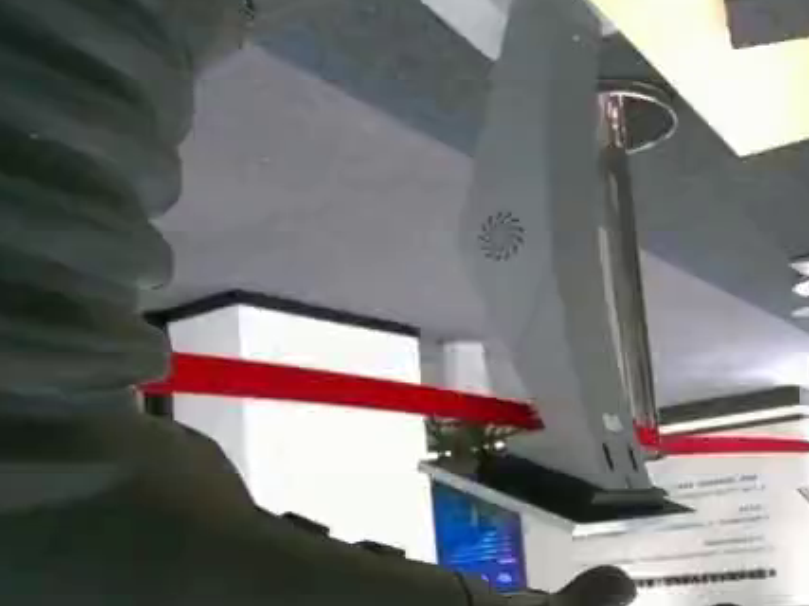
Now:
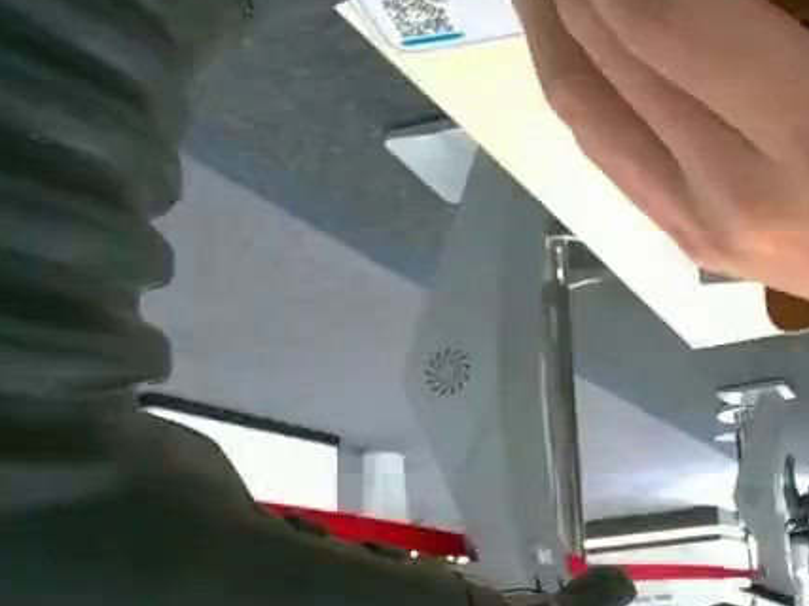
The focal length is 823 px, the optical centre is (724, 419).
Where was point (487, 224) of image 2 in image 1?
[530, 78]
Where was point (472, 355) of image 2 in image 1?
[524, 218]
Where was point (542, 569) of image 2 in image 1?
[610, 434]
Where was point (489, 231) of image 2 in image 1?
[532, 86]
